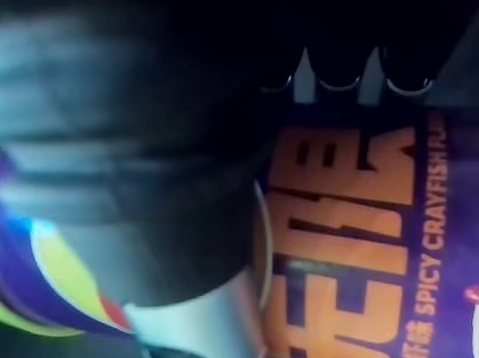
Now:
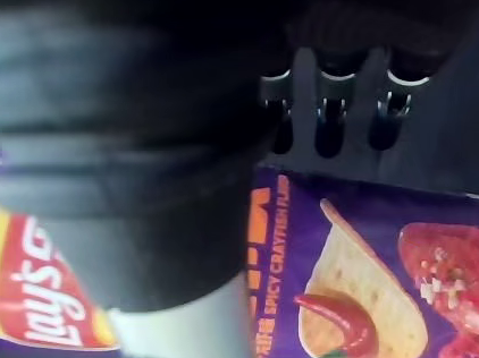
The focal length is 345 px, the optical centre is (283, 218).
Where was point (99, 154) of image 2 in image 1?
on the gripper
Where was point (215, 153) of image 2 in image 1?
on the gripper
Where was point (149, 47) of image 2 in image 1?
on the gripper
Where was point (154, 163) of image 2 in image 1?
on the gripper
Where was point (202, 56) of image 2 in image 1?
on the gripper
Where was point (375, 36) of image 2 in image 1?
on the gripper
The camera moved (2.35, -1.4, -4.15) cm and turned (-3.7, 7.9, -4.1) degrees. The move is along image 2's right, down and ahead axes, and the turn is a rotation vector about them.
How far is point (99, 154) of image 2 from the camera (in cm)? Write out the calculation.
Match in image 1: it moves with the camera, so can't triangulate
Estimated depth: about 4.8 cm
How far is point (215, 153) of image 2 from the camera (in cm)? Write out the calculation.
Match in image 1: it moves with the camera, so can't triangulate
Estimated depth: about 5.3 cm
